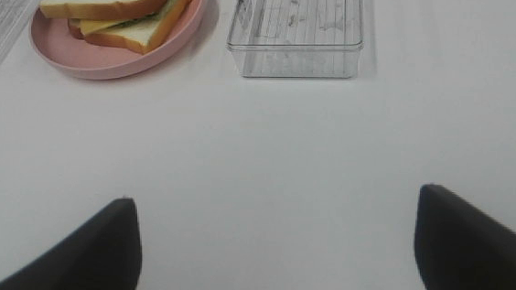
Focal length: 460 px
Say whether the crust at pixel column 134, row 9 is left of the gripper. yes
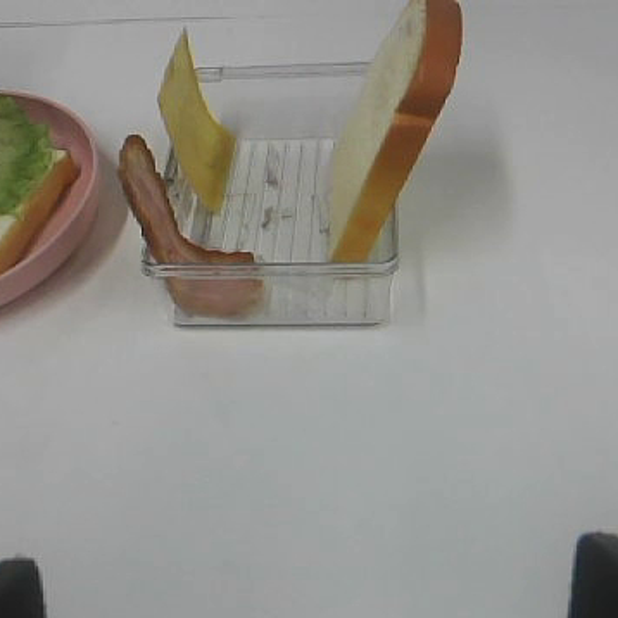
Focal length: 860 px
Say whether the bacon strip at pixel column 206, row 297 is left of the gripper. yes
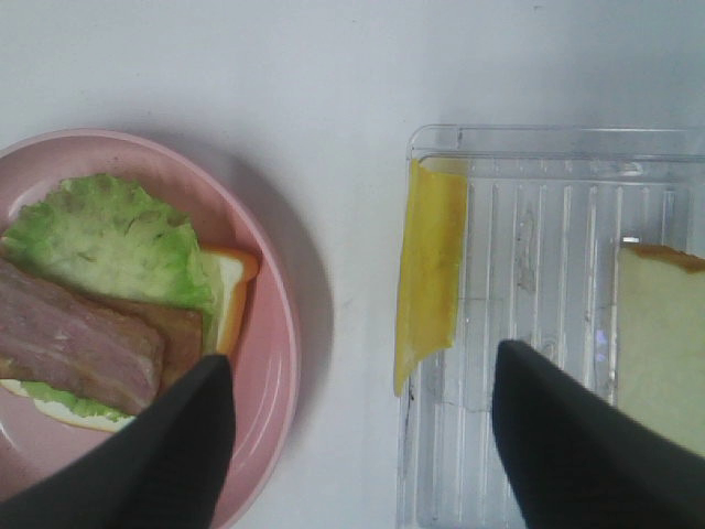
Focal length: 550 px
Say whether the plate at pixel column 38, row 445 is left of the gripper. yes
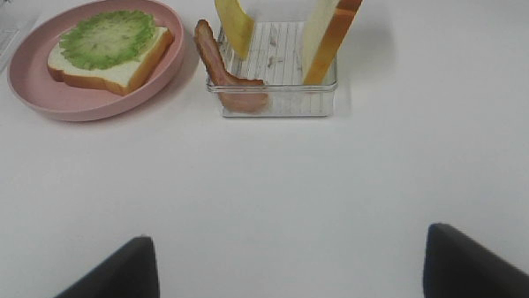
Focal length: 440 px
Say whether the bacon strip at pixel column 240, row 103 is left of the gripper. yes
